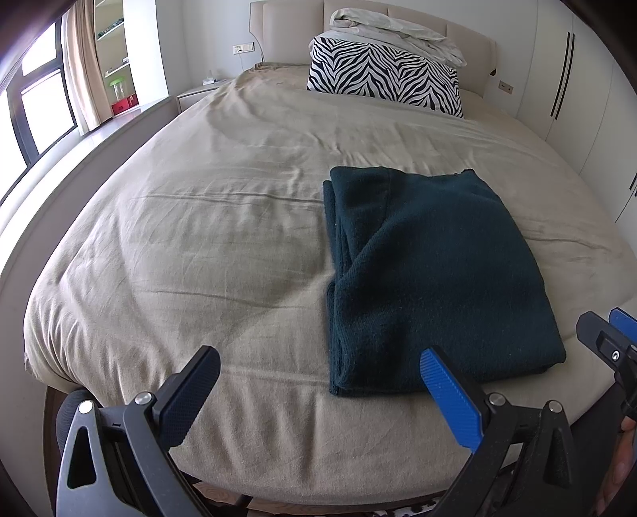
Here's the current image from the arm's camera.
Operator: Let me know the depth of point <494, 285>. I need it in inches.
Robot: 7.0 in
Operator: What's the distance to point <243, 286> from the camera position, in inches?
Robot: 8.1 in
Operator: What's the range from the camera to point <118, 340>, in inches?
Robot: 6.4 in
